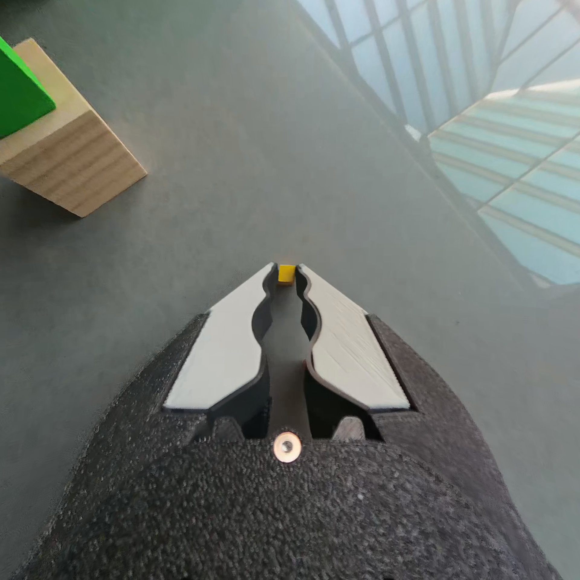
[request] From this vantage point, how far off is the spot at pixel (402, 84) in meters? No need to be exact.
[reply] 0.18m or so.
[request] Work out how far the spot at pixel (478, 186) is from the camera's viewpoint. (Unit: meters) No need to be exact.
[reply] 0.17m.
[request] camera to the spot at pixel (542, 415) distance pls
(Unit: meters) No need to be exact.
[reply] I'd say 0.15m.
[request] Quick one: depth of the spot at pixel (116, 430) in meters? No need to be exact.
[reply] That's 0.06m.
